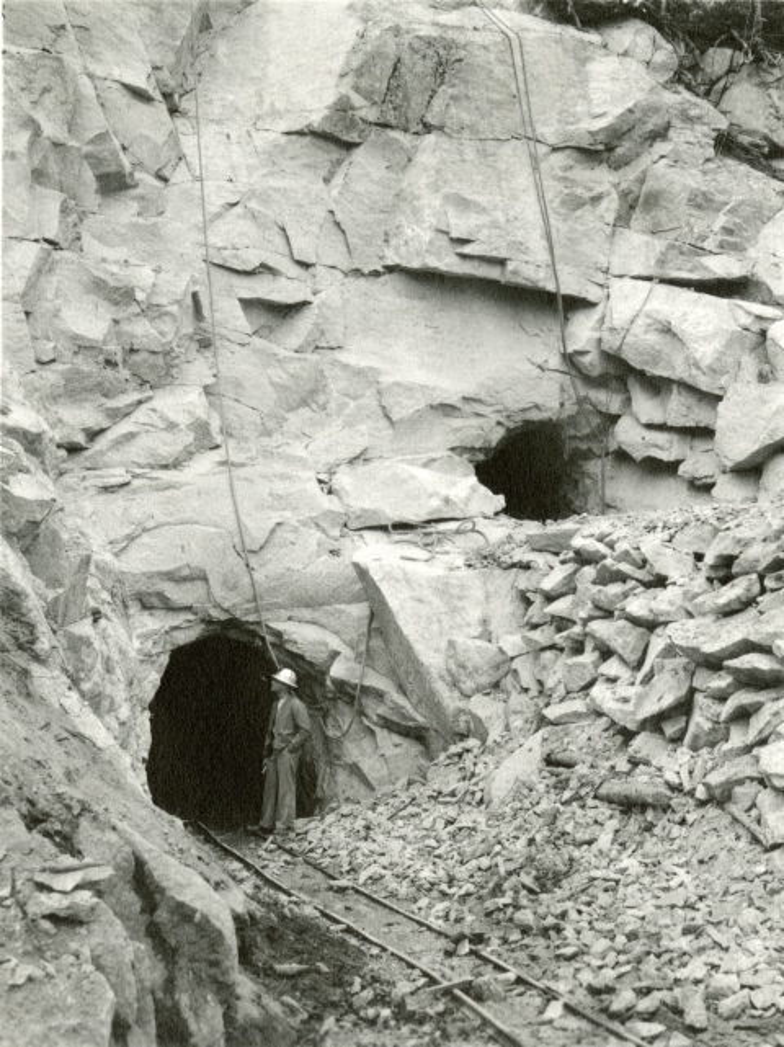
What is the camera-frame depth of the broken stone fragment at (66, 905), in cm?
553.5
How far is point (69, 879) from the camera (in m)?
5.707
